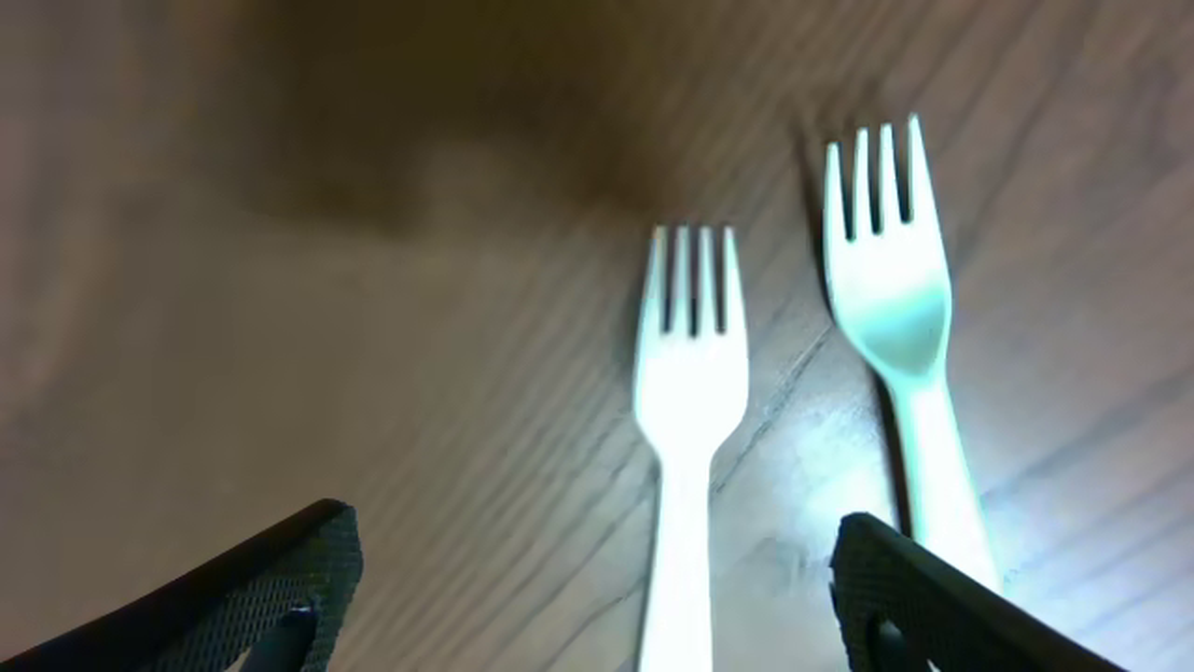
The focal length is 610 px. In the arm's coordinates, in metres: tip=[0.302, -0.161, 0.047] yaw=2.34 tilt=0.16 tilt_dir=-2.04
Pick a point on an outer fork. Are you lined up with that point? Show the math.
Outer fork: pixel (903, 320)
Spot straight below the gripper: (604, 403)
Offset right in the picture: about 0.068 m
Offset up in the picture: about 0.024 m
Picture right, in the arm's axes = (cos(yaw), sin(yaw)) = (cos(2.34), sin(2.34)) = (-0.696, 0.718)
Picture up, in the arm's axes = (-sin(yaw), cos(yaw)) = (-0.718, -0.696)
Move = offset right * picture right + offset up * picture up = 0.068 * (-0.696, 0.718) + 0.024 * (-0.718, -0.696) = (-0.065, 0.032) m
Target = tip + move = (0.302, -0.161) + (-0.065, 0.032) = (0.237, -0.129) m
Length of the move = sqrt((-0.065)^2 + 0.032^2) = 0.072 m
Lined up (within 0.02 m)? 0.072 >= 0.02, so no
